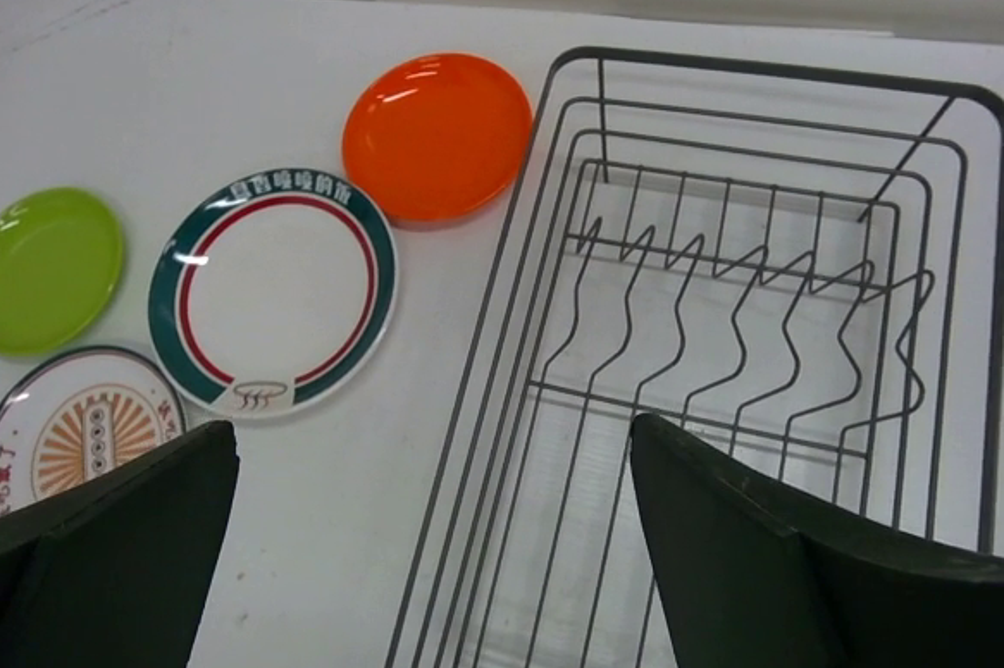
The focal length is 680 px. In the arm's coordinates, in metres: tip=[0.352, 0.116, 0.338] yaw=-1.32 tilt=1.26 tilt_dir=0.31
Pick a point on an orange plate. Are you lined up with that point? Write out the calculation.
Orange plate: at (436, 140)
Where the gripper would land if lowered straight down: (537, 552)
Offset right in the image: about -0.061 m
Offset up in the image: about 0.312 m
Image right, in the arm's axes = (cos(yaw), sin(yaw)) = (cos(-1.32), sin(-1.32)) = (0.248, -0.969)
Image up, in the arm's axes = (-sin(yaw), cos(yaw)) = (0.969, 0.248)
Move = offset right * image right + offset up * image up = -0.061 * (0.248, -0.969) + 0.312 * (0.969, 0.248) = (0.287, 0.136) m
Target = tip + move = (0.352, 0.116) + (0.287, 0.136) = (0.639, 0.252) m
Length of the move = sqrt(0.287^2 + 0.136^2) = 0.318 m
Lined up (within 0.02 m)? 0.318 >= 0.02, so no
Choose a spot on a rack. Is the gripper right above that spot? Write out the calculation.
Rack: at (749, 252)
Where the gripper would land if lowered straight down: (537, 552)
Offset right in the image: about 0.158 m
Offset up in the image: about 0.194 m
Image right, in the arm's axes = (cos(yaw), sin(yaw)) = (cos(-1.32), sin(-1.32)) = (0.248, -0.969)
Image up, in the arm's axes = (-sin(yaw), cos(yaw)) = (0.969, 0.248)
Move = offset right * image right + offset up * image up = 0.158 * (0.248, -0.969) + 0.194 * (0.969, 0.248) = (0.227, -0.105) m
Target = tip + move = (0.352, 0.116) + (0.227, -0.105) = (0.579, 0.011) m
Length of the move = sqrt(0.227^2 + (-0.105)^2) = 0.250 m
Lined up (within 0.02 m)? 0.250 >= 0.02, so no
